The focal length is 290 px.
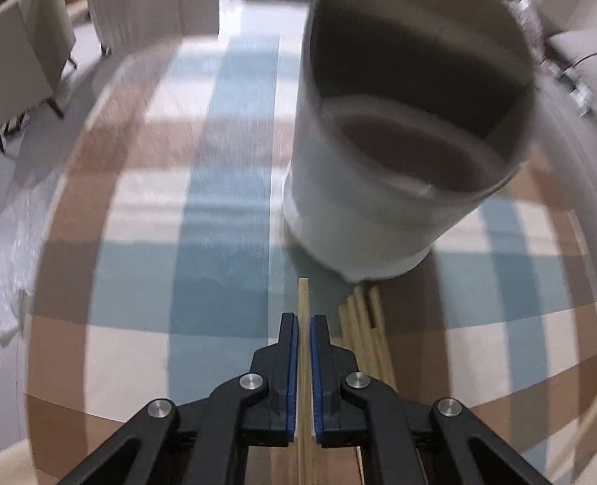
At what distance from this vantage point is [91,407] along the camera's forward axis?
12.5 centimetres

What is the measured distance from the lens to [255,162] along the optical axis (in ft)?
0.666

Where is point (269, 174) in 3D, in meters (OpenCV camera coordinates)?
(-0.020, -0.047, 0.199)

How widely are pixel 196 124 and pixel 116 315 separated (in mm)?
156

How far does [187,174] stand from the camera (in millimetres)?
195

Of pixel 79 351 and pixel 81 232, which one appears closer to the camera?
pixel 79 351

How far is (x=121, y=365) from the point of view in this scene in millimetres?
141

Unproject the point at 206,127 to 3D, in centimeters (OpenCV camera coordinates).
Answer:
(-7.3, -9.2, 21.4)

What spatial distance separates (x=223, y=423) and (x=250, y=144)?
0.626ft

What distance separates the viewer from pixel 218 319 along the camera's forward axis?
158 millimetres

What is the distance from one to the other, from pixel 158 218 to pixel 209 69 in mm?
170

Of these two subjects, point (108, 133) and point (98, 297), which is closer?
point (98, 297)

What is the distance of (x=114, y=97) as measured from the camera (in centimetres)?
22.7

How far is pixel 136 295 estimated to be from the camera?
6.29 inches

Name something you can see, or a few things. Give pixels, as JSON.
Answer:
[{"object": "divided holder", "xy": [397, 174]}]

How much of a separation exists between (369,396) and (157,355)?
0.129 m

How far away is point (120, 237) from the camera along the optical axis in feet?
0.573

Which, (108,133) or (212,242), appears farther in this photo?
(108,133)
